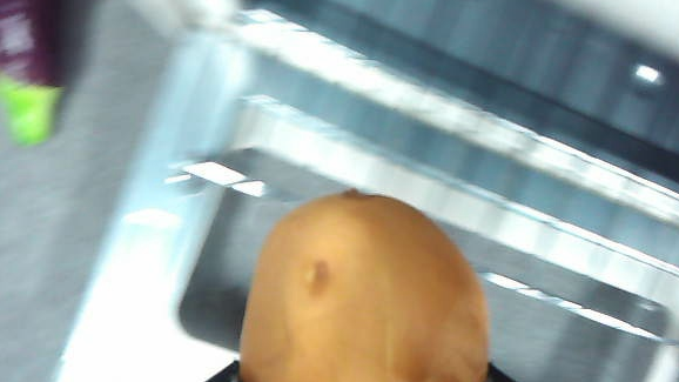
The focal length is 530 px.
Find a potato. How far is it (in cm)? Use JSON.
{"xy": [364, 336], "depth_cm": 10.1}
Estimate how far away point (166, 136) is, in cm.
25.7
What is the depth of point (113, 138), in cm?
25.4
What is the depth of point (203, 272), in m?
0.270
